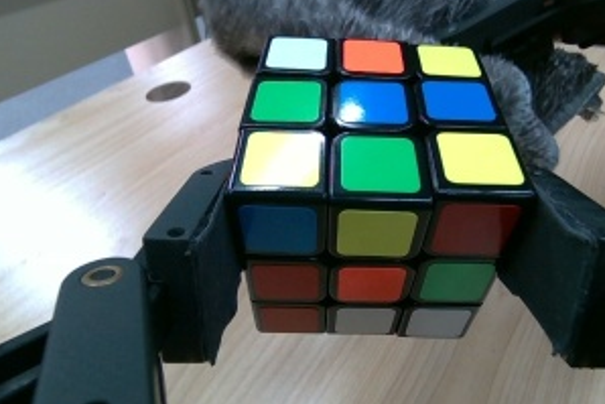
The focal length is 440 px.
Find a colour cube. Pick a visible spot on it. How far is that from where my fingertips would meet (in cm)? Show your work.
Where the fingertips would meet: at (364, 209), depth: about 11.2 cm
Colour cube: at (380, 191), depth: about 8.2 cm
Forward = object depth - fingertip depth = 8.2 - 11.2 = -3.0 cm
Right of the fingertips: about 0.0 cm
Down from the fingertips: about -0.5 cm
Straight-line distance = sqrt(forward^2 + right^2 + down^2) = sqrt((-3.0)^2 + 0.0^2 + (-0.5)^2) = 3.0 cm
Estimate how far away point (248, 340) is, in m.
0.22
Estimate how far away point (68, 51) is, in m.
1.51
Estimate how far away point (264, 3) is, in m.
0.14
